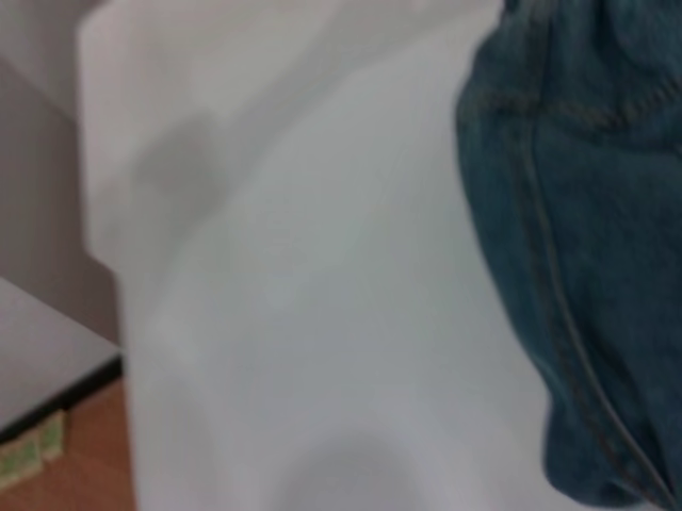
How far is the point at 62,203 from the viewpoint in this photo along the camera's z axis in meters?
1.366

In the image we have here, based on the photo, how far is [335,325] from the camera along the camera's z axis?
12.69 inches

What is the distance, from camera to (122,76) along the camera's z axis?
1.860 ft

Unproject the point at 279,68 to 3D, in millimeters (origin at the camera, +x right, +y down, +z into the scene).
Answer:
(-50, -137, 470)

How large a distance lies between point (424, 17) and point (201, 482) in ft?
1.034

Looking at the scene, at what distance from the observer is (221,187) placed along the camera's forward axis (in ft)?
1.382

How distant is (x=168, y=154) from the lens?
46.9cm

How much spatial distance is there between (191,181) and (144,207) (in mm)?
39

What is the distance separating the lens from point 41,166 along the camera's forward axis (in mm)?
1325

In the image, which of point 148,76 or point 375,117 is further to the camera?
point 148,76

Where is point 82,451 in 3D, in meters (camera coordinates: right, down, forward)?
(-0.621, 0.457, 1.524)

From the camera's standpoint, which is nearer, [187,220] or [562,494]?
[562,494]

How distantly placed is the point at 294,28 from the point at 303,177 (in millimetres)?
161

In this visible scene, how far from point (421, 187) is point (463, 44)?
112mm

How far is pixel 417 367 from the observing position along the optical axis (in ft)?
0.949

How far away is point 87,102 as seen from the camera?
56.6cm

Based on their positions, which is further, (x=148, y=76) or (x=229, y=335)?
(x=148, y=76)

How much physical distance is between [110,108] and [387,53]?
25.5 cm

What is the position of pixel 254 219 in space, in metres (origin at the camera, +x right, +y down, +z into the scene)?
(-0.057, -0.022, 0.390)

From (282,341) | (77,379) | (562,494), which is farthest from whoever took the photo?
(77,379)

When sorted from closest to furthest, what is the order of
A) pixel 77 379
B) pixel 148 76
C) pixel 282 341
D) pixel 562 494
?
pixel 562 494
pixel 282 341
pixel 148 76
pixel 77 379

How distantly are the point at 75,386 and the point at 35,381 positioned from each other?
87 mm

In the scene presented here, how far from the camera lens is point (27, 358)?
145.4cm
